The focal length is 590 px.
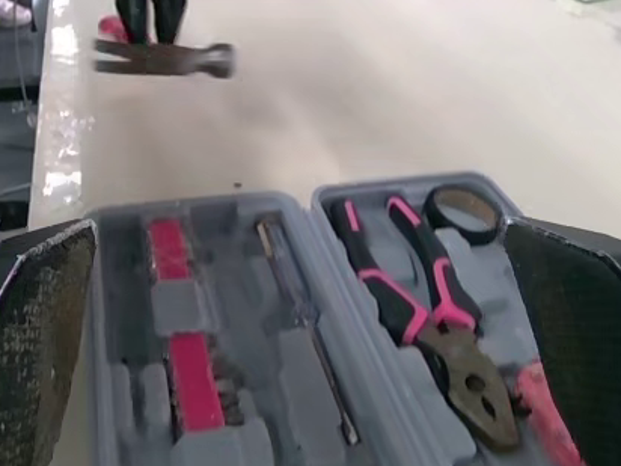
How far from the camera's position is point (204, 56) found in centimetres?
36.0

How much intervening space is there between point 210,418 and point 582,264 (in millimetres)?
185

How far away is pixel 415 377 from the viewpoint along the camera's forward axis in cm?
26.4

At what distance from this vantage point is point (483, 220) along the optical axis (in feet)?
1.162

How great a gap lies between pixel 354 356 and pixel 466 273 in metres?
0.088

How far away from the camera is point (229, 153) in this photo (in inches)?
15.71

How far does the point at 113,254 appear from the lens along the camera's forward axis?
304mm

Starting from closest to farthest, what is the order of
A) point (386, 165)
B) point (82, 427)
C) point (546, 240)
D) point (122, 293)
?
point (546, 240)
point (82, 427)
point (122, 293)
point (386, 165)

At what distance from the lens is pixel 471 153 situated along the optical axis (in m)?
0.435

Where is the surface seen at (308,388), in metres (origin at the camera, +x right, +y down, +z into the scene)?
(-0.002, 0.065, 0.256)

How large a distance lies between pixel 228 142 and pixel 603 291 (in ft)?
1.152

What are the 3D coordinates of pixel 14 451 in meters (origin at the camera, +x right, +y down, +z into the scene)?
(-0.034, 0.025, 0.066)

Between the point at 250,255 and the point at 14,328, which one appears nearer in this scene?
the point at 14,328

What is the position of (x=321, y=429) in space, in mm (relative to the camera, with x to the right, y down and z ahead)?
(4, 78, 243)

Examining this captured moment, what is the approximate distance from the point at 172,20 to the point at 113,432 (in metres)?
0.245

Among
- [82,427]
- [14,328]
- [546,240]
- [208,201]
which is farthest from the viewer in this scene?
[208,201]

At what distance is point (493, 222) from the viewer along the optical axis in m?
0.353

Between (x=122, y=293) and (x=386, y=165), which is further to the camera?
(x=386, y=165)

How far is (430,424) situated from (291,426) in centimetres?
5.6

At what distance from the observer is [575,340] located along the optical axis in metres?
0.085

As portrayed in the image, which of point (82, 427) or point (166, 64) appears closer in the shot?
point (82, 427)

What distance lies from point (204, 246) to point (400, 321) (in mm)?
111

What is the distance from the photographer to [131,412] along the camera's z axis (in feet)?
0.777
